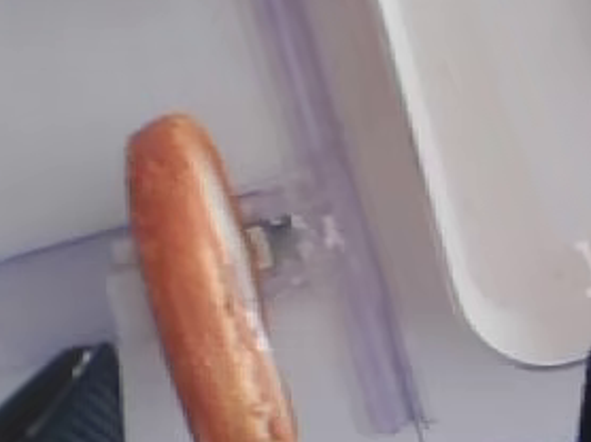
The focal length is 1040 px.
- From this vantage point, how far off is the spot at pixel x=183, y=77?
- Approx. 0.302 m
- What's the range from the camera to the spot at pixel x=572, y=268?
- Approx. 0.321 m
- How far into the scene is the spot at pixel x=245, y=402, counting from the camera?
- Approx. 0.215 m
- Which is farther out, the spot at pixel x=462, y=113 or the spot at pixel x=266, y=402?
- The spot at pixel x=462, y=113
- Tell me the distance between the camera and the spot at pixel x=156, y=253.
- Approx. 0.215 m
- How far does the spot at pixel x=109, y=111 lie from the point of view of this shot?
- Approx. 0.303 m
